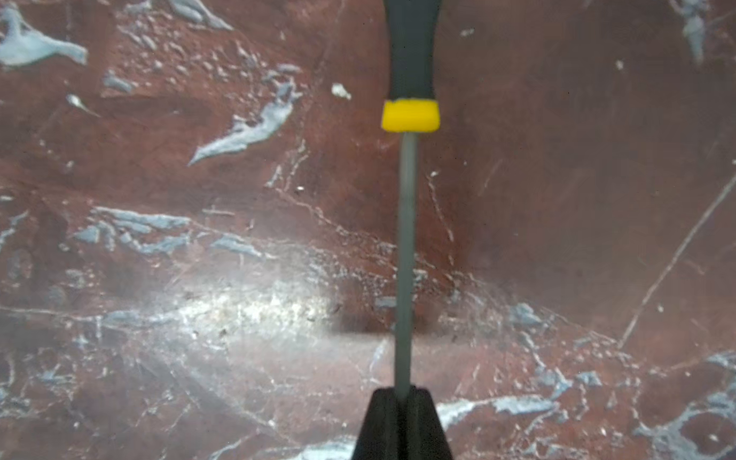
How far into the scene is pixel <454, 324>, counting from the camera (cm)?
11.8 centimetres
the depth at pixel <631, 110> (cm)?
9.4 centimetres
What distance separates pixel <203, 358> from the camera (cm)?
12.9 centimetres
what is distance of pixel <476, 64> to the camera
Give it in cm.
9.5 centimetres
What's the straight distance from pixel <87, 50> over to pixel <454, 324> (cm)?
13.0 centimetres
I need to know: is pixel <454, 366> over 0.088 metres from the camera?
Yes
